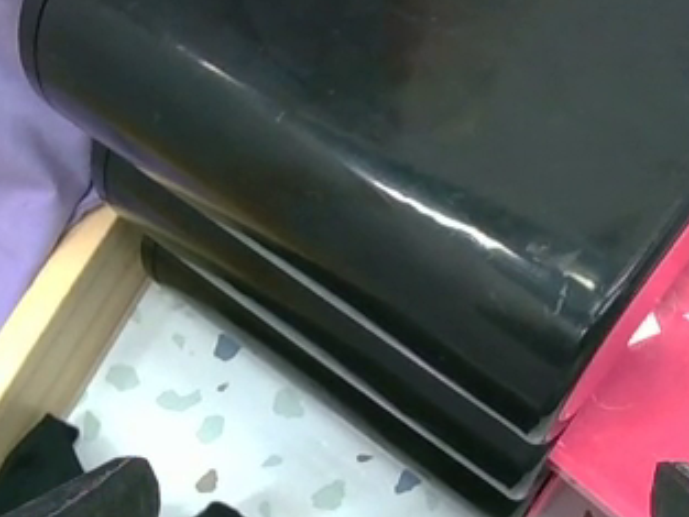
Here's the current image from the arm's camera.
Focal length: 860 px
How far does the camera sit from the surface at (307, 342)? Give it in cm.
~29.5 cm
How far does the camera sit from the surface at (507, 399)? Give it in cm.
~21.1 cm
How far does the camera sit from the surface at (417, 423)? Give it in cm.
~28.0 cm
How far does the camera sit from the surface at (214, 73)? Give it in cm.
~23.6 cm
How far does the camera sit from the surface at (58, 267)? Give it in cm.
~36.4 cm
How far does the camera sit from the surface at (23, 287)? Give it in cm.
~36.6 cm
